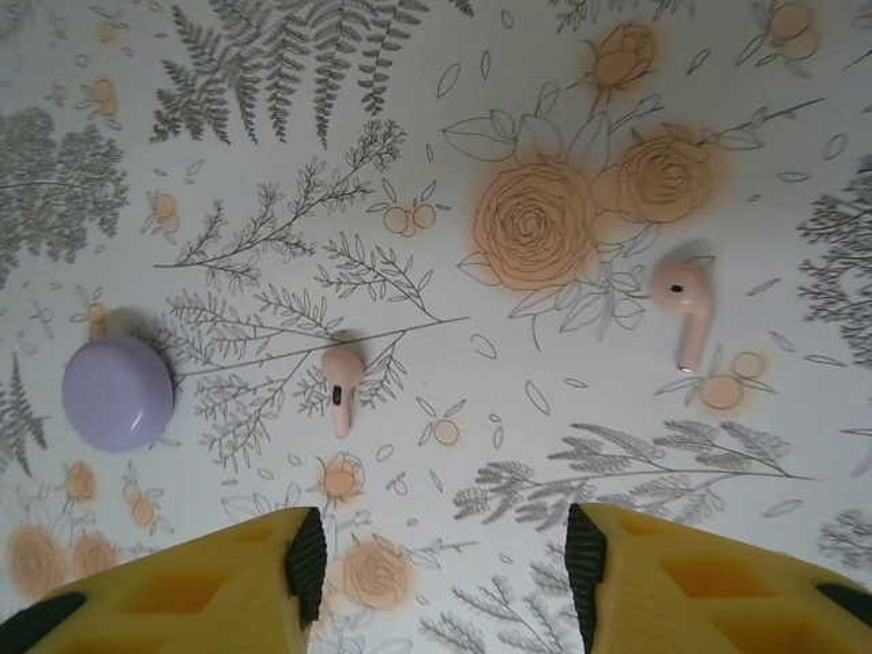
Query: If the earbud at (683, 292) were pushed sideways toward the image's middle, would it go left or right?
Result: left
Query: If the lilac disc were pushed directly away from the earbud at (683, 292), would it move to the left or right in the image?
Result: left
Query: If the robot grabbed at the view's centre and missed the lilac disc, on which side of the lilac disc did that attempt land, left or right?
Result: right
